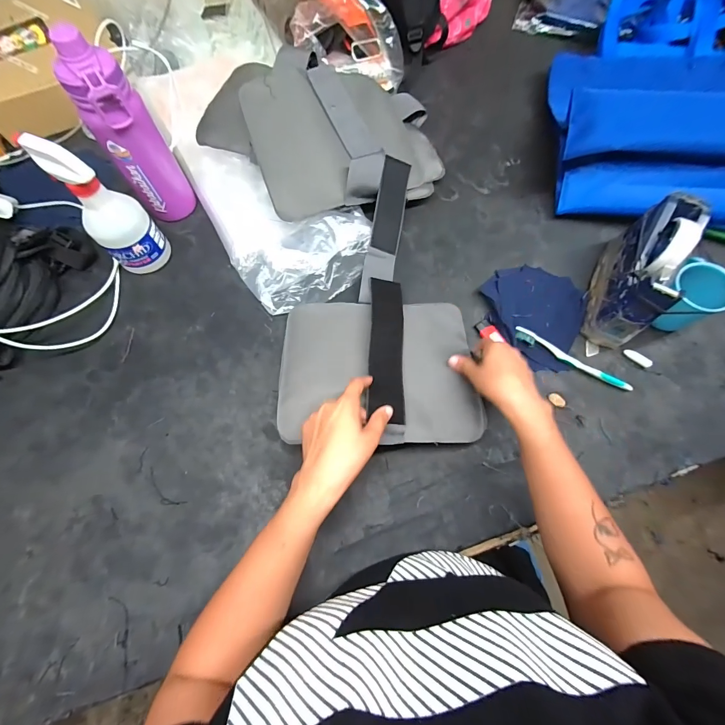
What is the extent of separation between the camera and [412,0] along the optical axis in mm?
641

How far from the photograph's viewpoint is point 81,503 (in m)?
0.421

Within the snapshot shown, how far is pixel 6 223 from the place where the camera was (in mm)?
544

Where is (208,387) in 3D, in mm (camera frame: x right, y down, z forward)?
(-220, 35, 478)

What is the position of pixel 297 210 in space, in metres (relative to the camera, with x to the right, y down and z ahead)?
(-0.105, -0.244, 0.538)

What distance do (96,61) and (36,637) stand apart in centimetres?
65.3

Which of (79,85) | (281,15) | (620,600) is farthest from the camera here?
(281,15)

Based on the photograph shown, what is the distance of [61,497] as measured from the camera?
0.423 metres

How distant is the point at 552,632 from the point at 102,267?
2.320ft

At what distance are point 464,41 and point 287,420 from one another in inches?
35.15

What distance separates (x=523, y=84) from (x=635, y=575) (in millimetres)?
871

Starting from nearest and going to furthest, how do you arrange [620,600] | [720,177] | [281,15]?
[620,600]
[720,177]
[281,15]

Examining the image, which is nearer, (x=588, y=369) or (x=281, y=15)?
(x=588, y=369)

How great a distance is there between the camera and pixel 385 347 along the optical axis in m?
0.458

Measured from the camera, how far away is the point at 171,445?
44.9cm

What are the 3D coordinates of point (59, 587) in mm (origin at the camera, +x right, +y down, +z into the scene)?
(-357, 264, 393)

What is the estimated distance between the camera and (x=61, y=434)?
1.478 feet

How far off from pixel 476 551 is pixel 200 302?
0.528 meters

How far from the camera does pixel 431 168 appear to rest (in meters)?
0.581

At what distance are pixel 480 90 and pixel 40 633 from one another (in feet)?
3.593

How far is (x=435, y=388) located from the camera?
17.71 inches

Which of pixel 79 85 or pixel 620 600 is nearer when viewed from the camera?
pixel 620 600

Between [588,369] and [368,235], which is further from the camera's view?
[368,235]
